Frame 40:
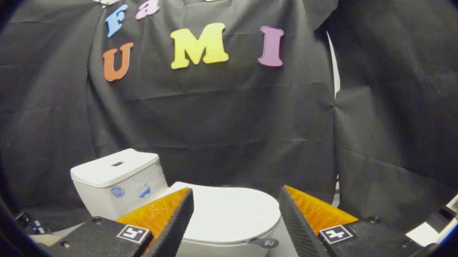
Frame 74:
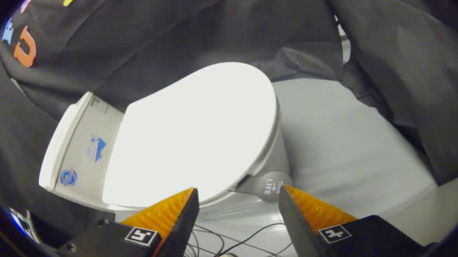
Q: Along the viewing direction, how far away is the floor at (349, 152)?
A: 50.8 cm
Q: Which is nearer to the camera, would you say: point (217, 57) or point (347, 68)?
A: point (347, 68)
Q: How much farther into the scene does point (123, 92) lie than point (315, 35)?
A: 33.9 cm
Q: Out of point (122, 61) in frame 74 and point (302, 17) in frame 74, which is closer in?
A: point (302, 17) in frame 74
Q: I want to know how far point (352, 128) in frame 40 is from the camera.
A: 74.0 cm
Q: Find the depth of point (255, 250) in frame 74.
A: 42.7 cm
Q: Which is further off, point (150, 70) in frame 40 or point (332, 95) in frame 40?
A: point (150, 70) in frame 40
